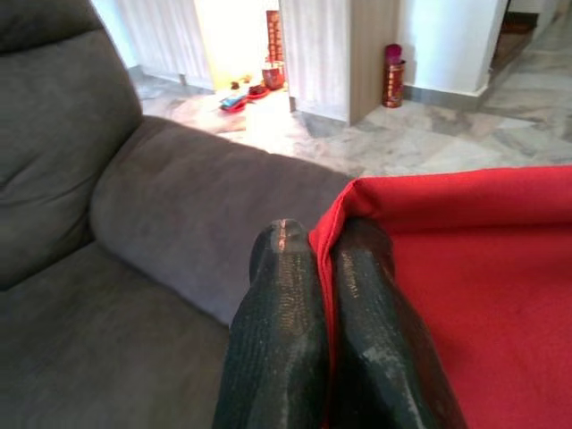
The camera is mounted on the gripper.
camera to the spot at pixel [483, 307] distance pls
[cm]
It's 10.1 cm away.
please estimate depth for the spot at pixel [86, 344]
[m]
Roughly 0.459 m.
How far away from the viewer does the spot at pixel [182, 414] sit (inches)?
Around 15.3 in.
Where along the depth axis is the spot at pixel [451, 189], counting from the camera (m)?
Around 0.084 m.
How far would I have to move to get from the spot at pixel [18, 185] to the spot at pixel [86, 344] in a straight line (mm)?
roughly 297 mm
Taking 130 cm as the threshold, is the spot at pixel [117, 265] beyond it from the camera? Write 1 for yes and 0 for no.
0
